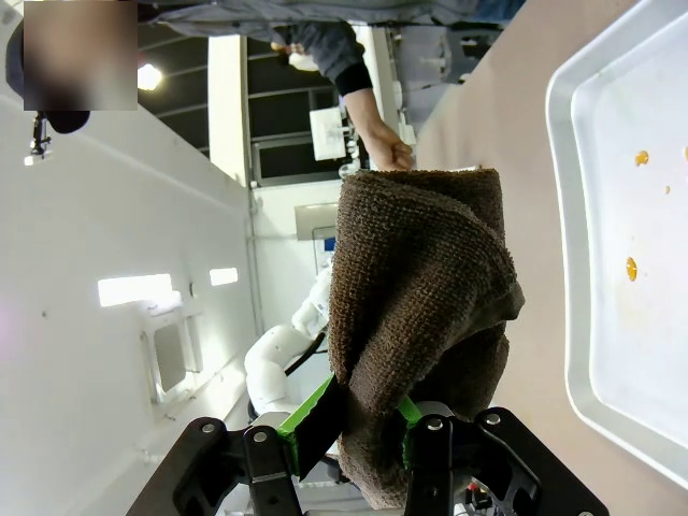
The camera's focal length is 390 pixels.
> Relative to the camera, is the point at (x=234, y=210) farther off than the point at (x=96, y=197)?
Yes
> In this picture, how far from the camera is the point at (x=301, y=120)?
About 18.9 feet
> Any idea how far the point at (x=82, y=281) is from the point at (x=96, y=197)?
About 1.9 feet
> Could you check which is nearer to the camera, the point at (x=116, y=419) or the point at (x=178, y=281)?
The point at (x=116, y=419)
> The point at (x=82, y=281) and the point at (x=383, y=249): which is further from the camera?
The point at (x=82, y=281)
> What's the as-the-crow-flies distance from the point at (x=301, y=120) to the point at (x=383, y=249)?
About 20.0 feet
